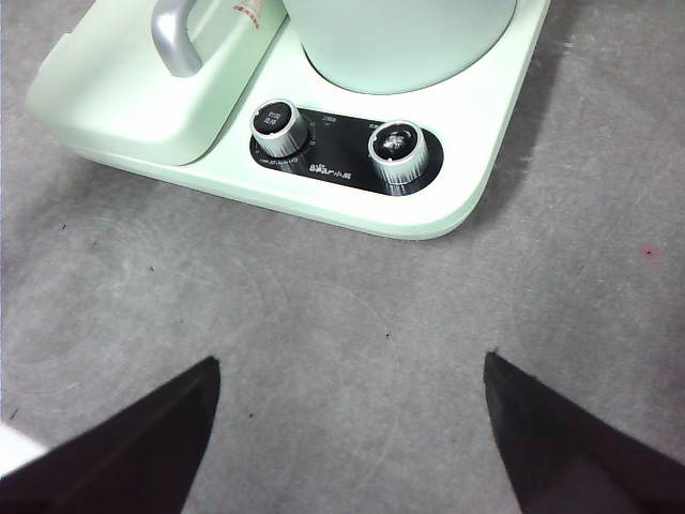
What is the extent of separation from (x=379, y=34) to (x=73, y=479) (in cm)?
26.9

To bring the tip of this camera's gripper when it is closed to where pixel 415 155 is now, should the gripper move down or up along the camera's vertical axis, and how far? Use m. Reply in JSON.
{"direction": "up", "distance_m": 0.087}

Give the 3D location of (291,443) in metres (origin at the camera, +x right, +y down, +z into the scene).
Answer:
(-0.037, 0.116, 0.297)

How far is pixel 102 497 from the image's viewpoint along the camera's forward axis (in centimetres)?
7.5

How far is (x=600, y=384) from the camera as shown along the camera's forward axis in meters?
0.268

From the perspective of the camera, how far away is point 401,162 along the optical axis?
275 mm

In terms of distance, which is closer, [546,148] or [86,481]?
[86,481]

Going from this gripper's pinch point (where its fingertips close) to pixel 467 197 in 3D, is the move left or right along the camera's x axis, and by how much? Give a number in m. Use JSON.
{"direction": "right", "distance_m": 0.066}

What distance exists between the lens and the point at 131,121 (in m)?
0.331

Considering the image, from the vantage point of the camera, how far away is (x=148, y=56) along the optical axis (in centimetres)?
34.9

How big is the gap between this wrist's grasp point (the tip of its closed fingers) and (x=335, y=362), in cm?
19.3

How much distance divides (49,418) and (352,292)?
238 mm

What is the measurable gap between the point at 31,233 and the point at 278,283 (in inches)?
9.93

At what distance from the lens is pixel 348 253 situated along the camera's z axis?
0.343m

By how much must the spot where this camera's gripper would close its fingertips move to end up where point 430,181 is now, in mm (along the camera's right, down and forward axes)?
(46, -74, 163)

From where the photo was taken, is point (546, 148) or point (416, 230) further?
point (546, 148)

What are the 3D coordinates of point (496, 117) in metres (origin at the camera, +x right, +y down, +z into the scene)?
(0.088, -0.084, 0.293)

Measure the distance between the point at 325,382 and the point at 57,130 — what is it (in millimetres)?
280

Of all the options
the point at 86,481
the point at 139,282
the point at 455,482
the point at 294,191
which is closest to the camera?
the point at 86,481

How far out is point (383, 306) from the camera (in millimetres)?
319

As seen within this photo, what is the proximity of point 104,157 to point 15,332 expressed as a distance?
15.9cm

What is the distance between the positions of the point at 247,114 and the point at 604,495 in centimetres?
32.7

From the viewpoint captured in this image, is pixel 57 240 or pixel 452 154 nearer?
pixel 452 154

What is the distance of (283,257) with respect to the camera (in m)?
0.356

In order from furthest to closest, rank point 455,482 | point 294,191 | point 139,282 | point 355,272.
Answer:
1. point 139,282
2. point 355,272
3. point 294,191
4. point 455,482

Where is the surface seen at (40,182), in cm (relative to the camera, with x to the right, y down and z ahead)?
(-29.5, -6.9, 46.0)

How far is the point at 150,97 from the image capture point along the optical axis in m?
0.333
